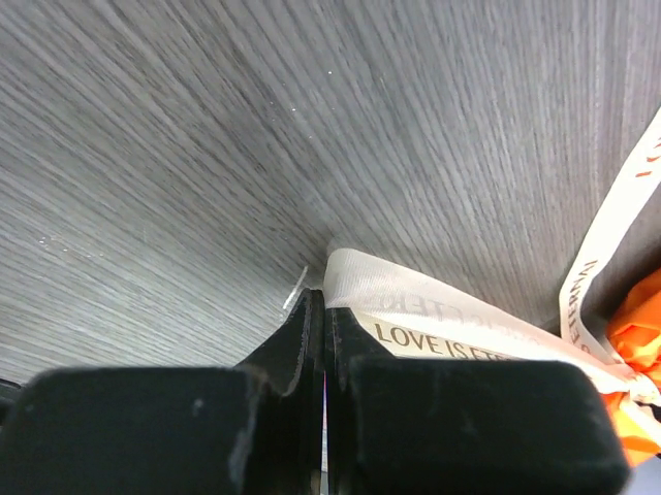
What's the 3D distance the point at (599,24) to the point at (453,28)? Answer in a sentence.

distance from the point at (599,24) to the point at (453,28) is roughly 4.7 centimeters

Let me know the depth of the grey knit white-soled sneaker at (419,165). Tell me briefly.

I can't see the grey knit white-soled sneaker here.

whats closer to the camera the point at (158,211) or the point at (23,348)
Answer in a sentence.

Between the point at (158,211) and the point at (23,348), the one closer to the camera is the point at (158,211).

Point to any narrow cream-white printed ribbon.

(434,320)

